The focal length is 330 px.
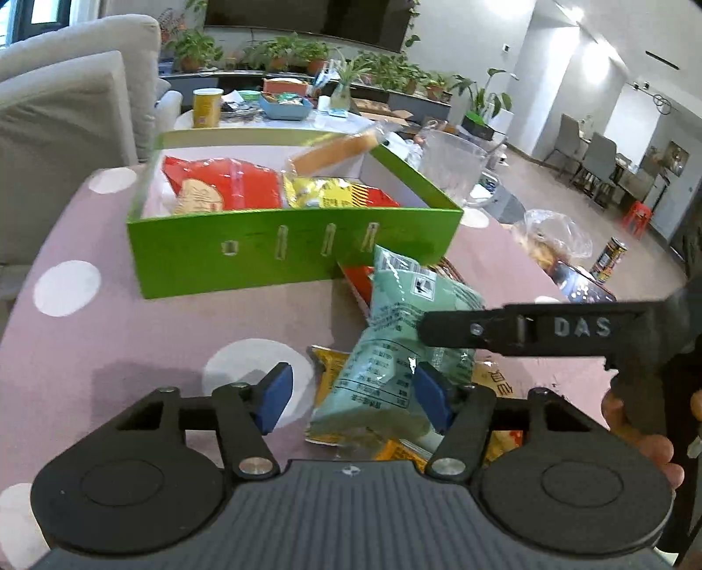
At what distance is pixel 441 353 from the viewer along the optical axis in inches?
6.29

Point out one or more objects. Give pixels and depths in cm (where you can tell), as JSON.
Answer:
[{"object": "pink tabletop", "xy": [109, 333], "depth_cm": 18.5}, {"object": "yellow packet", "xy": [327, 373]}, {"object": "red snack bag", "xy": [219, 187], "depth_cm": 23.8}, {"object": "green box", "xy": [289, 259], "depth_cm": 24.6}, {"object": "mint green snack bag", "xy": [395, 346], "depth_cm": 15.7}]

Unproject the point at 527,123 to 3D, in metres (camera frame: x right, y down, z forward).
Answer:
(2.331, -2.262, 3.468)

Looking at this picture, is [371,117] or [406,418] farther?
[371,117]

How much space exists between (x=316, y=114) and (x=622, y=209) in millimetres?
5070

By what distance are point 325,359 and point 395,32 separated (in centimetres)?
286.0

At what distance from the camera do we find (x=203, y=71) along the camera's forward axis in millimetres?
1689

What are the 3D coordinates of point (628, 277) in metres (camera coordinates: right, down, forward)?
(2.423, -0.149, 2.118)

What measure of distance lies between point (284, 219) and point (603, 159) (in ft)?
13.766

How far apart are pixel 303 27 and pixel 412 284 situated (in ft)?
8.390

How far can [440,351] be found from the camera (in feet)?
0.526

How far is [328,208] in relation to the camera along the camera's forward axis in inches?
9.00

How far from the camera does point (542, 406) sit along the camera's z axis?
0.262ft

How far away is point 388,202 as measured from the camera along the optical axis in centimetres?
31.9

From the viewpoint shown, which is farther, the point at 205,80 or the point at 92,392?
the point at 205,80

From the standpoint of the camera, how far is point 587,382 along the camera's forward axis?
251 mm

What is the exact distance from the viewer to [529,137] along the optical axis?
11.583 ft

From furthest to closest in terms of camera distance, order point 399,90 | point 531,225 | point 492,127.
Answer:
1. point 492,127
2. point 399,90
3. point 531,225
